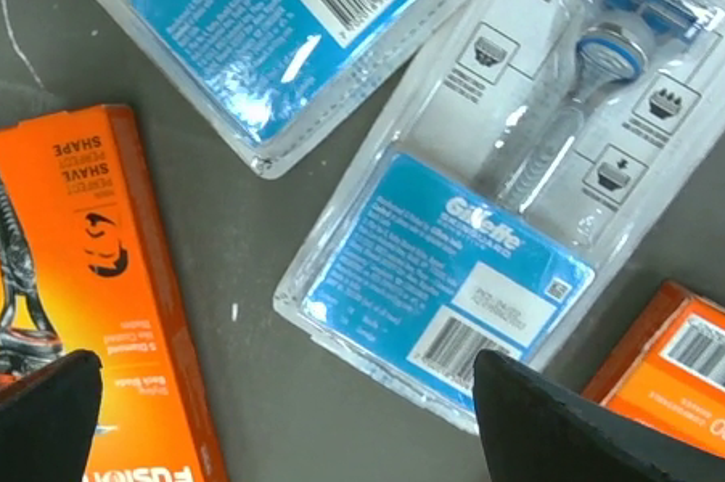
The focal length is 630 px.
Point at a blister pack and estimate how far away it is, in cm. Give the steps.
Location: (542, 132)
Opposite edges: (415, 61), (663, 210)
Apparent size = √((663 − 415)² + (210 − 61)²) = 289 px
True size ≈ 10.3 cm
Distance from the camera = focal length × true size / apparent size = 630 × 10.3 / 289 = 22.5 cm
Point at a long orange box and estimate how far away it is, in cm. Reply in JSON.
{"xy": [34, 240], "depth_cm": 24.3}
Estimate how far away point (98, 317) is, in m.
0.25
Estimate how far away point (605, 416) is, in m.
0.10
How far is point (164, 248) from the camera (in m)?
0.26
